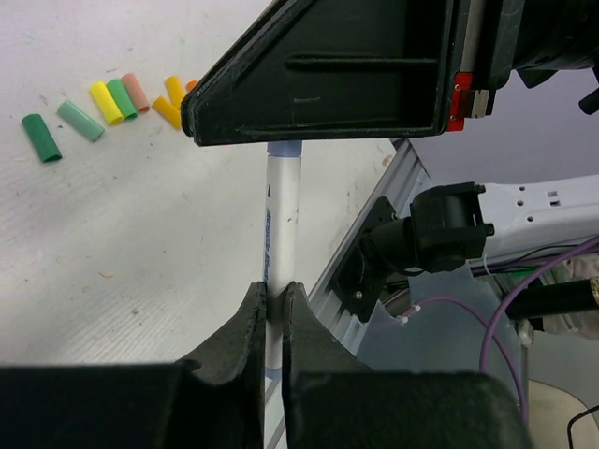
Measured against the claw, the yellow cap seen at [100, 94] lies left.
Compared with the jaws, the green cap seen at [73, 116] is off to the left.
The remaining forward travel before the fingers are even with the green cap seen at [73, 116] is 15.2 cm.
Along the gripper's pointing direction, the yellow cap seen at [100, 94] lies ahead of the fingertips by 18.1 cm.
